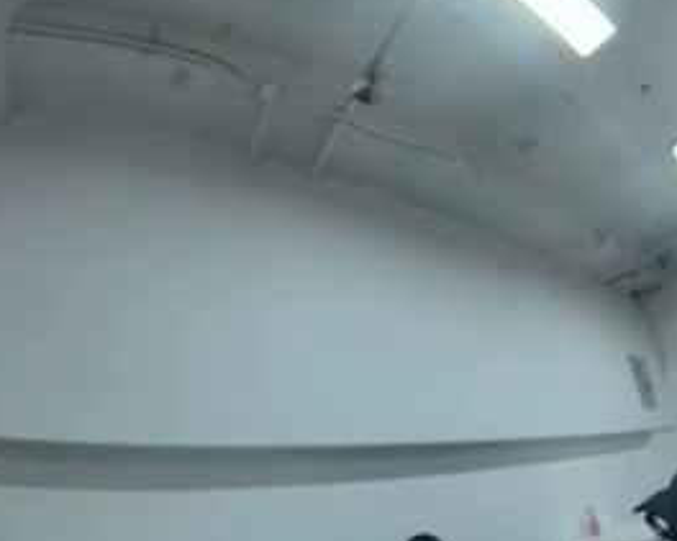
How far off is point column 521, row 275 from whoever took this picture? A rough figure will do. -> Approx. 2.5 m.
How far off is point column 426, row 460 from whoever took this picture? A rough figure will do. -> Approx. 1.5 m.
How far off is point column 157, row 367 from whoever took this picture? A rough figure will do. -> Approx. 1.2 m.
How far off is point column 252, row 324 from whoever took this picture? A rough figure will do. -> Approx. 1.4 m.
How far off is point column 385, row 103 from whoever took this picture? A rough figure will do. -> Approx. 2.0 m.
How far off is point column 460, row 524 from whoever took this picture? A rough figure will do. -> Approx. 1.4 m.
